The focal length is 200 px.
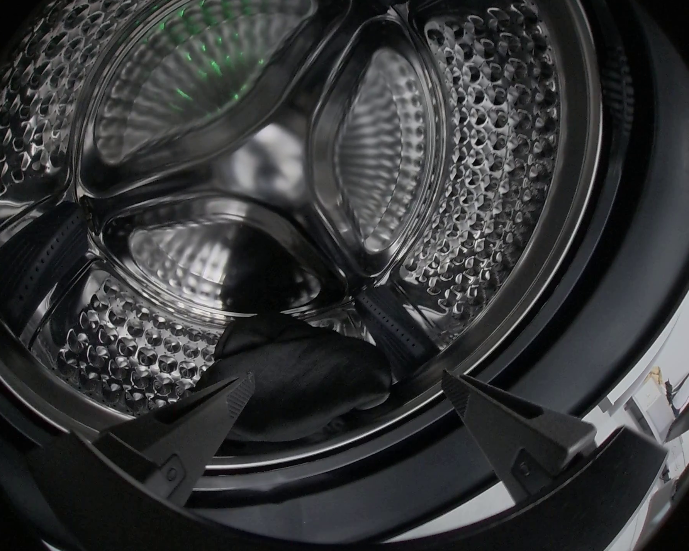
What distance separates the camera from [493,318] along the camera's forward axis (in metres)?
0.13

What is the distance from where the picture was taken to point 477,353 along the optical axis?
124 mm

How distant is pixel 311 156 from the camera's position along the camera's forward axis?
191 millimetres

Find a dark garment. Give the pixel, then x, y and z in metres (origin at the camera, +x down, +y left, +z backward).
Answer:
(306, 380), at (0.079, 0.029, -0.139)

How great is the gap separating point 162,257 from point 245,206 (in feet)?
0.42

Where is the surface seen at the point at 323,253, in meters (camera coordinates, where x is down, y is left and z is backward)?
(-0.032, 0.030, -0.281)

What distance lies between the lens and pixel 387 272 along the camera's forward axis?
1.184 feet

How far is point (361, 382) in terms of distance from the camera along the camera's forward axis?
0.14m

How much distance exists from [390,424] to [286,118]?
28.2 centimetres

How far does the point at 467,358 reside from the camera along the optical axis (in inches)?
5.09

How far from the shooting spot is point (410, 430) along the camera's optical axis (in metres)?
0.12

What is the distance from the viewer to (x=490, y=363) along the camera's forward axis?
114 mm

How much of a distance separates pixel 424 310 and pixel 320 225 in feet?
0.61

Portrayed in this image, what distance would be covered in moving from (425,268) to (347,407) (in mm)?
241

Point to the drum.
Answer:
(499, 133)

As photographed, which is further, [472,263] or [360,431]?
[472,263]

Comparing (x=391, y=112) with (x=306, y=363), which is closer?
(x=306, y=363)

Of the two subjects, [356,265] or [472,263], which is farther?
[356,265]

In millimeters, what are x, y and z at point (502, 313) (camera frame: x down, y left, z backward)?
(28, -116, -123)
